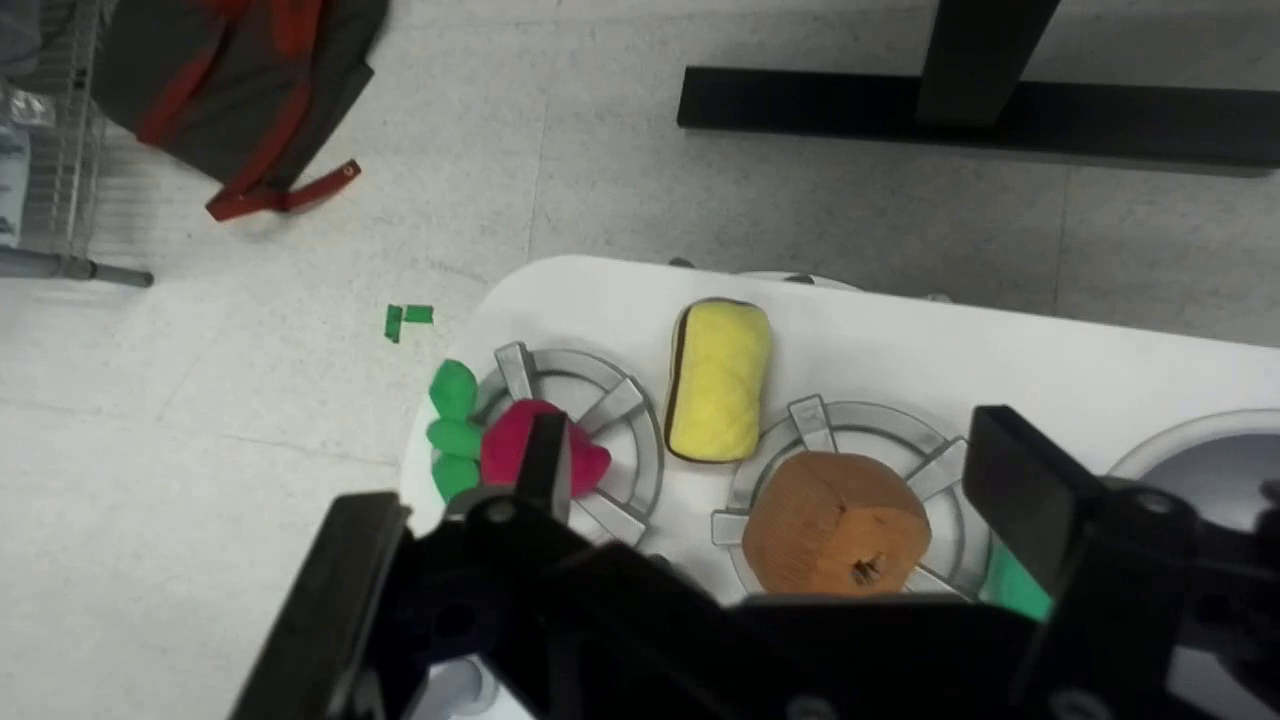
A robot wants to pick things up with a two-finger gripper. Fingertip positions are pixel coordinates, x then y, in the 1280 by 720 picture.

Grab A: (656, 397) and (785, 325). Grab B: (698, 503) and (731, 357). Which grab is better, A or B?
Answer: A

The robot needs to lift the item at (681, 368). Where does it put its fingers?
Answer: [[656, 379], [784, 384]]

